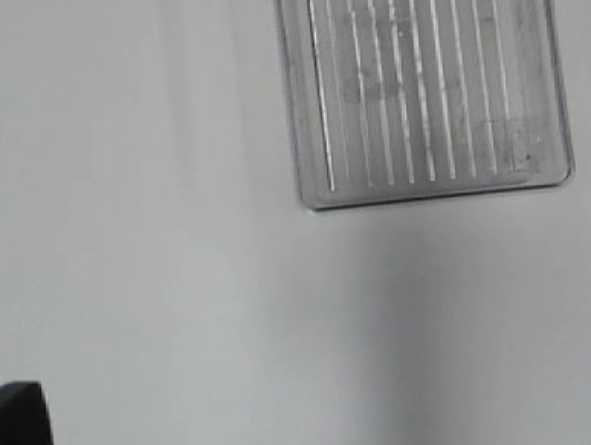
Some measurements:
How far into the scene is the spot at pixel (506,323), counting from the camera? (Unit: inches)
Roughly 15.7 inches from the viewpoint.
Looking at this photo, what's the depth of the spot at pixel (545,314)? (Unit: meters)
0.398 meters from the camera.
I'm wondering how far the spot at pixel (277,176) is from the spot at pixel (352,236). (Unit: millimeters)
Just about 52 millimeters.
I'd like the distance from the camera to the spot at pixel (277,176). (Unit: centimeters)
Somewhere near 41.1 centimeters.
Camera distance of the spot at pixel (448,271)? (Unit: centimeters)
About 40.2 centimeters.
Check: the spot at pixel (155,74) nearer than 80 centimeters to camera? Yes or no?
Yes
